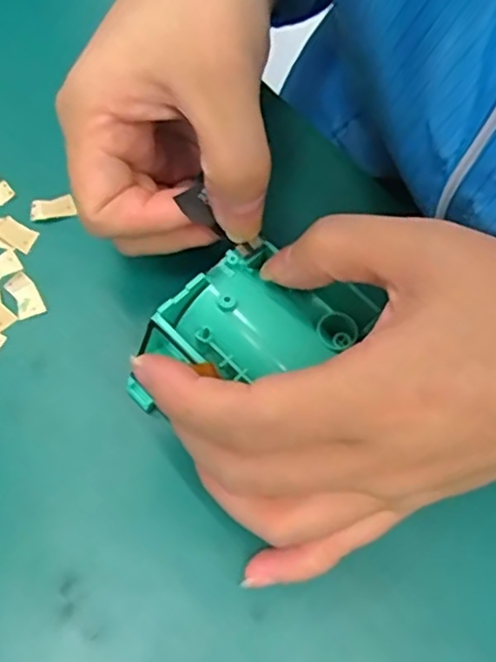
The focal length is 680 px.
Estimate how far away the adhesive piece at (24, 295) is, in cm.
28.1
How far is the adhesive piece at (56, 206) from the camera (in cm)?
29.9
